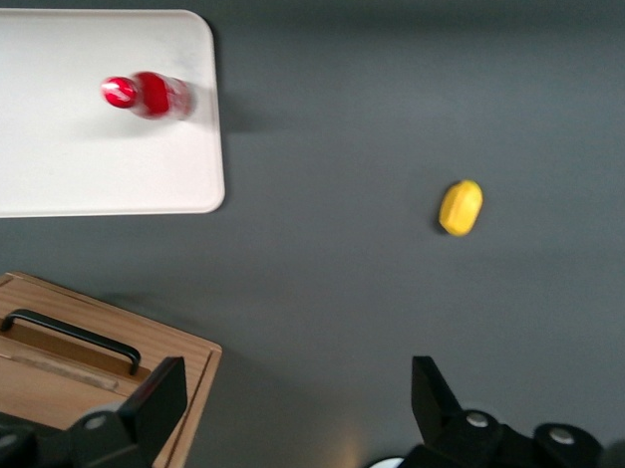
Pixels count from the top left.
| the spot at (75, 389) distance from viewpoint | 0.444 m |
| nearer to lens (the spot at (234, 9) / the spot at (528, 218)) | The spot at (234, 9) |
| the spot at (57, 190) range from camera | 0.554 m |
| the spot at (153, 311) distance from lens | 0.619 m |
